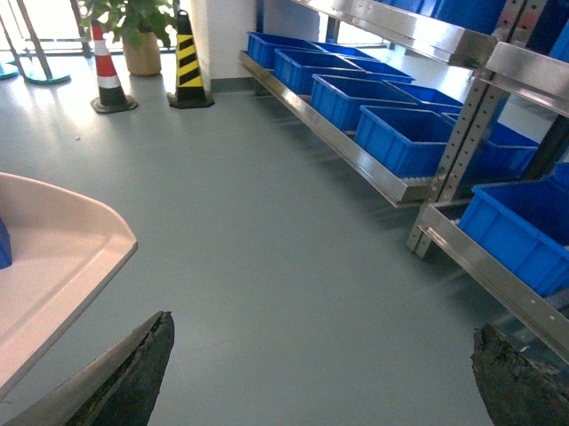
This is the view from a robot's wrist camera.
Identify whichever of the spot at 404,193 and the spot at 72,300 lies farther from the camera. The spot at 404,193
Tell me the distance between the camera and the spot at 542,142. 161.4 cm
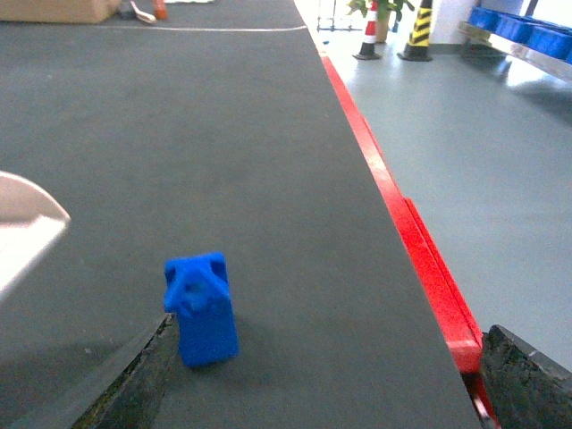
Identify whichever of the spot at 292,111 and the spot at 142,72 lies farther from the camera. The spot at 142,72
Tell me the distance between the camera and the spot at 11,181. 24.3 cm
